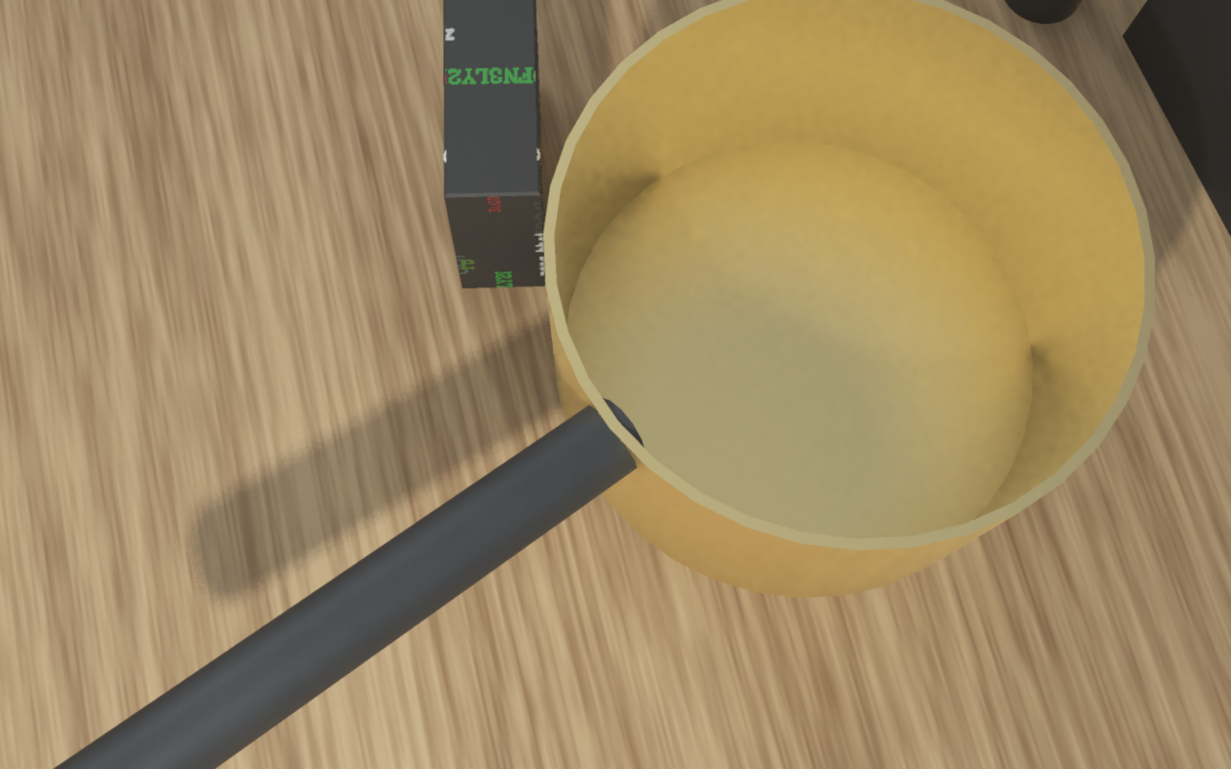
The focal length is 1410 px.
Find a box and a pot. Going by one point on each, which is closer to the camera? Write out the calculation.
Box: at (493, 141), depth ≈ 41.9 cm
Pot: at (771, 333), depth ≈ 47.9 cm
Comparison: 41.9 < 47.9
Closer: box
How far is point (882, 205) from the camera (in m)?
0.49
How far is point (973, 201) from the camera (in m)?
0.48
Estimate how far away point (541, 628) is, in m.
0.45
